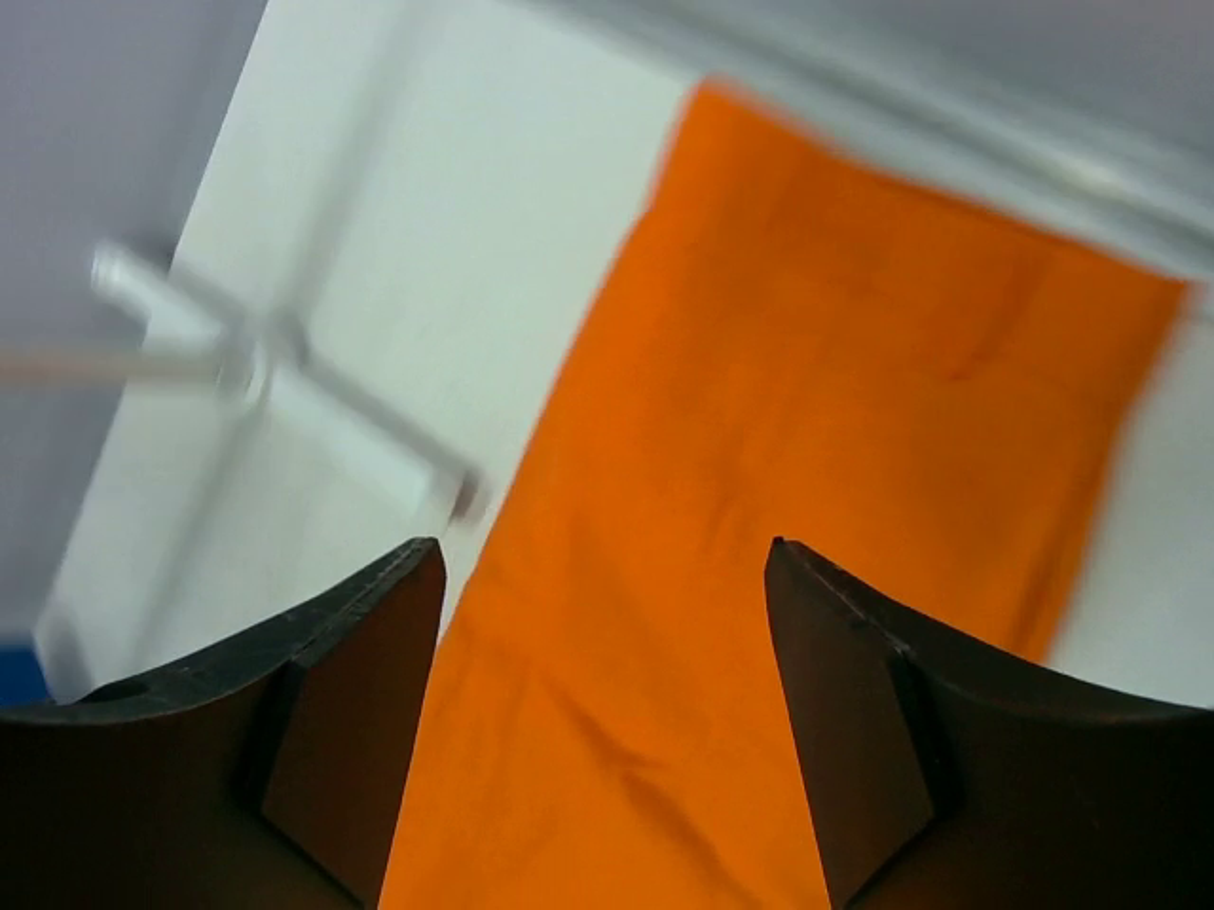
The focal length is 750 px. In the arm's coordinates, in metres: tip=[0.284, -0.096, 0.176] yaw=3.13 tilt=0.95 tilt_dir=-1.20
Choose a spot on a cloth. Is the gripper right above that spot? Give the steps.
Cloth: pixel (831, 355)
Spot straight below the gripper: (809, 502)
Offset right in the picture ≈ 0.009 m
Offset up in the picture ≈ 0.058 m
Picture right, in the arm's axes = (cos(yaw), sin(yaw)) = (cos(3.13), sin(3.13)) = (-1.000, 0.012)
Picture up, in the arm's axes = (-sin(yaw), cos(yaw)) = (-0.012, -1.000)
Move = offset right · picture right + offset up · picture up = 0.009 · (-1.000, 0.012) + 0.058 · (-0.012, -1.000) = (-0.010, -0.058) m
Goal = tip + move = (0.284, -0.096) + (-0.010, -0.058) = (0.274, -0.154) m
Distance to move = √((-0.010)² + (-0.058)²) = 0.059 m
Lined up (within 0.02 m)? 0.059 ≥ 0.02, so no
